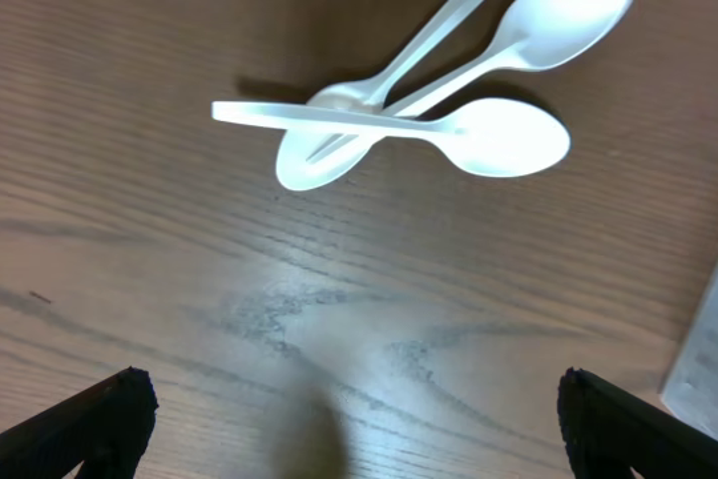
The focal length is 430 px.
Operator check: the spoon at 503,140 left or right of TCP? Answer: Right.
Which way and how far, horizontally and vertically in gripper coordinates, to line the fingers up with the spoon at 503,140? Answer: 7.5 centimeters right, 2.3 centimeters up.
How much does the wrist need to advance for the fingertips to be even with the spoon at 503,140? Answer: 14.2 centimeters.
